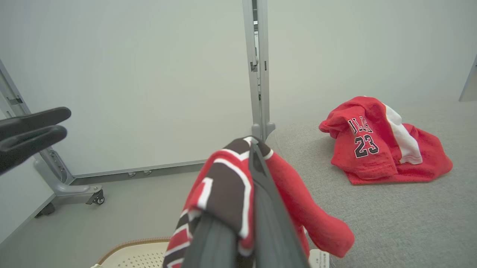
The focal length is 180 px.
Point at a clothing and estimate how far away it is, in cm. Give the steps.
Location: (388, 152)
Edge pixels: (361, 184), (401, 121)
Apparent size = sqrt((401 - 361)**2 + (184 - 121)**2) = 75 px
Real size ~ 11.7 cm
Distance from the camera = focal length * real size / apparent size = 180 * 11.7 / 75 = 28.1 cm
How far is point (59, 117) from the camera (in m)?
0.15
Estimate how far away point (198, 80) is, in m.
0.73
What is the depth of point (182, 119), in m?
0.80
